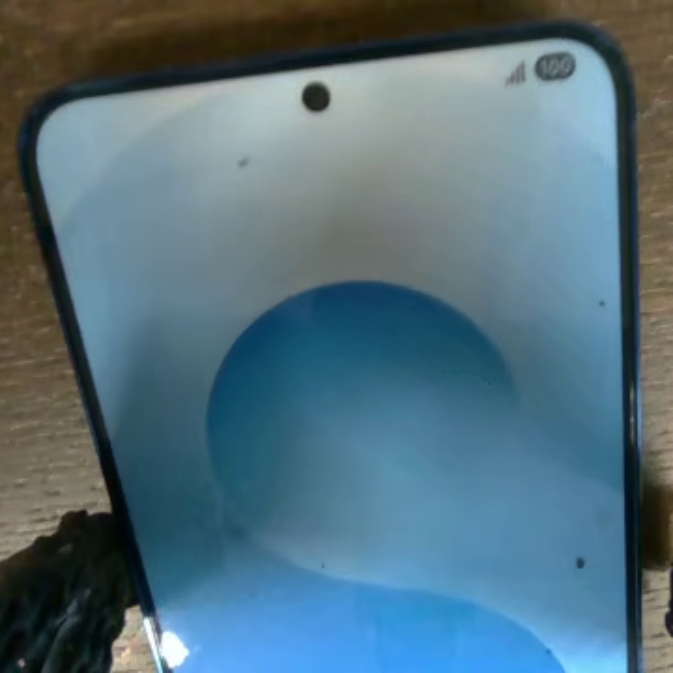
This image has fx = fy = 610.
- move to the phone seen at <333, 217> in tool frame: 9 mm left, then 53 mm up, then 2 mm forward
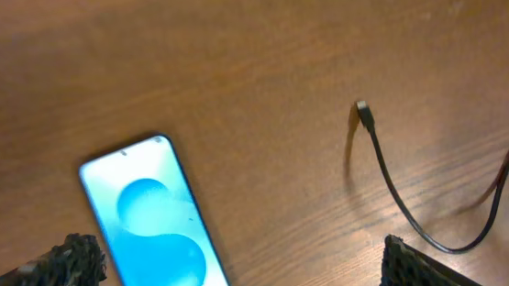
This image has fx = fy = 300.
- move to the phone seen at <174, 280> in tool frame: 56 mm left, then 124 mm down, then 93 mm forward
